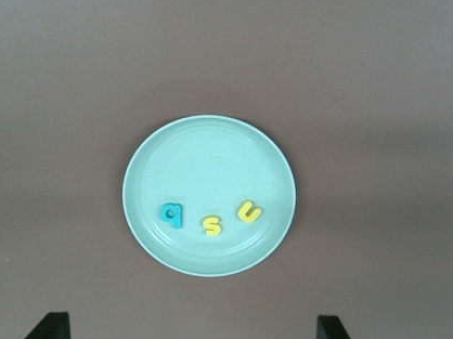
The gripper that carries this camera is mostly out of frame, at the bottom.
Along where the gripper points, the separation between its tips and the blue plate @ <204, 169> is 33.7 cm.
